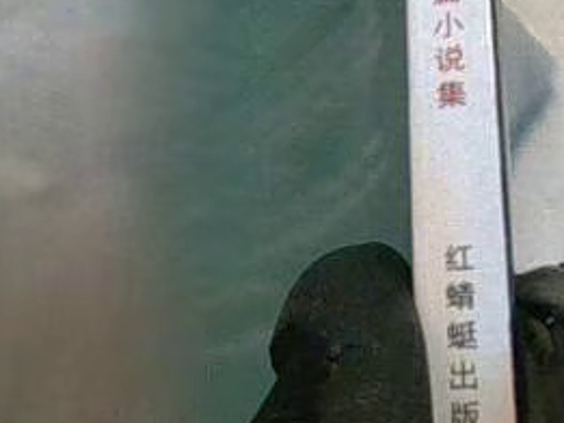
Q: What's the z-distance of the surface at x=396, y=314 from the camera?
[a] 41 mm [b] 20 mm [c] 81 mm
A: c
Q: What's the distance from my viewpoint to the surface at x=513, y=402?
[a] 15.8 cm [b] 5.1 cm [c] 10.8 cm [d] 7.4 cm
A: d
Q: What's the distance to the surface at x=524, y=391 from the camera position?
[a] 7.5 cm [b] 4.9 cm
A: a
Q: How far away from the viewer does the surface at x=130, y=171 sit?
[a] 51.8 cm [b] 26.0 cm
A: b
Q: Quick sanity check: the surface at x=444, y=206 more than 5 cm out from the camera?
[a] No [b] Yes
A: b
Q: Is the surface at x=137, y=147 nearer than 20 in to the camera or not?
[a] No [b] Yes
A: b
